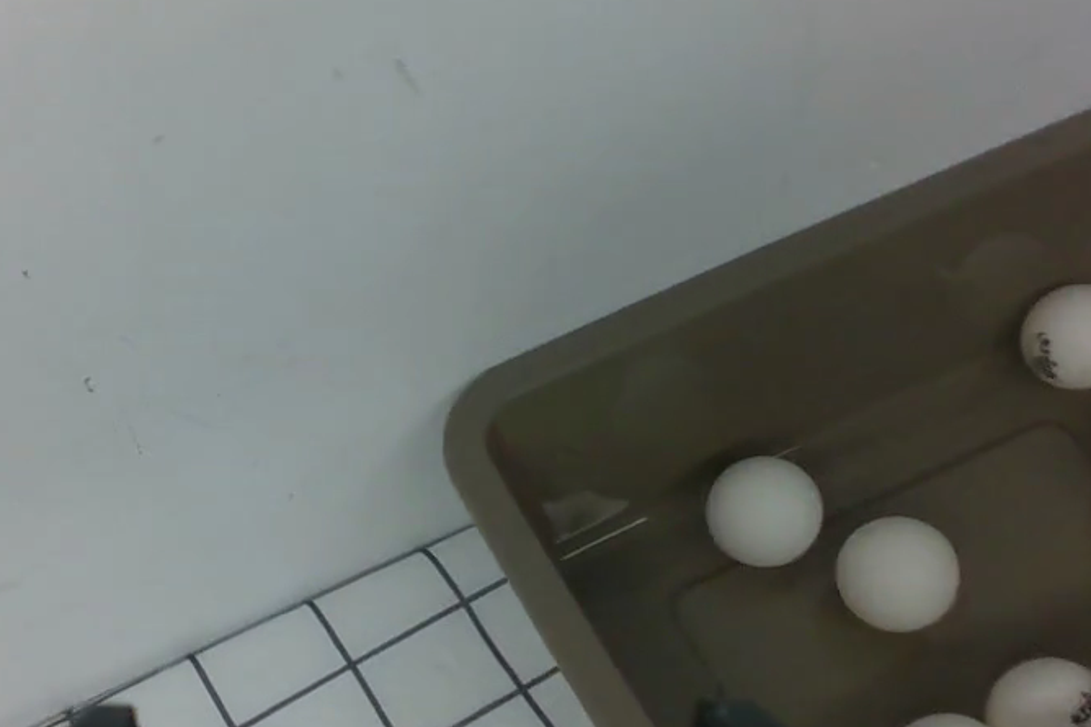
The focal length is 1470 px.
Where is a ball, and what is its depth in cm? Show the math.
Pixel: (900, 572)
Endpoints: (837, 574), (959, 574)
Size in pixels = 959 - 837 = 122 px
Actual size ≈ 4.0 cm
Depth = focal length · actual size / size in pixels = 1470 · 4.0 / 122 = 48.2 cm
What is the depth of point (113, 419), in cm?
41.3
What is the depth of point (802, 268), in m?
0.50
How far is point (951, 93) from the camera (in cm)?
48.8
